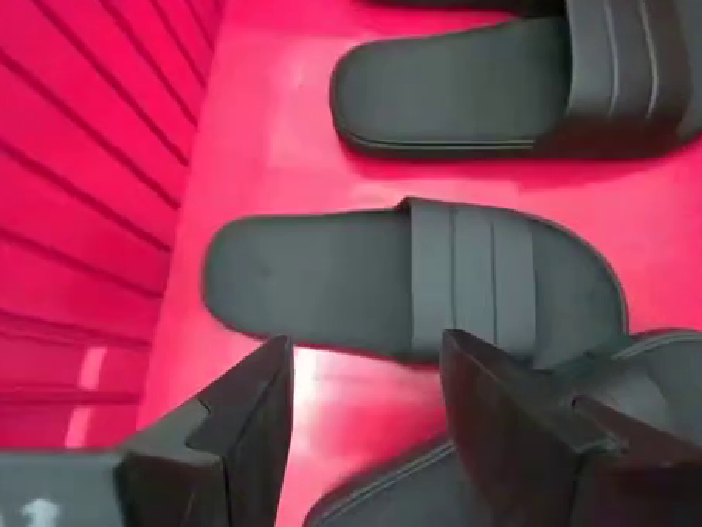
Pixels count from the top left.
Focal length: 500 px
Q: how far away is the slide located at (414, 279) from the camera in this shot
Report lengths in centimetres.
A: 25.2 cm
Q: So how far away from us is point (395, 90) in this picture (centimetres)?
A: 32.2 cm
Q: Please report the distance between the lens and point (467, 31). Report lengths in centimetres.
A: 32.7 cm
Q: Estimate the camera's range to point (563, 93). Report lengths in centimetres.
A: 30.4 cm
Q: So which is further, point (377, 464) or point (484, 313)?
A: Point (377, 464)
